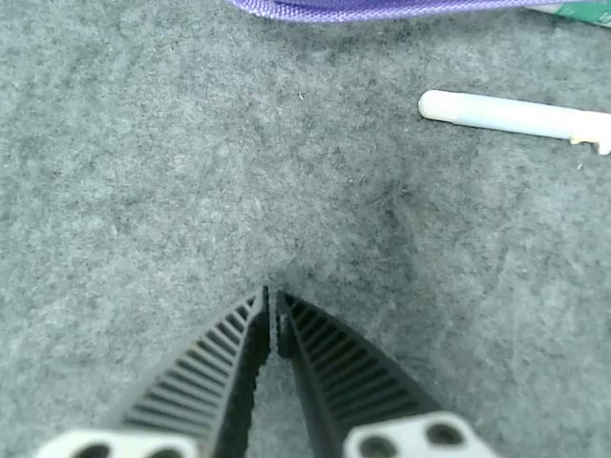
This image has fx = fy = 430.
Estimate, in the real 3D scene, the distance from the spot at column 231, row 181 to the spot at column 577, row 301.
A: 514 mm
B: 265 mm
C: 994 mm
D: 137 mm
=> D
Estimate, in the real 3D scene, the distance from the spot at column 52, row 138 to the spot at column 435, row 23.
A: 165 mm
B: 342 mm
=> A
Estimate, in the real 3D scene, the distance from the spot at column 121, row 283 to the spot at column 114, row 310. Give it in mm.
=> 9 mm
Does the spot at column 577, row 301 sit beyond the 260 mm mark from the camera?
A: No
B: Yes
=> A
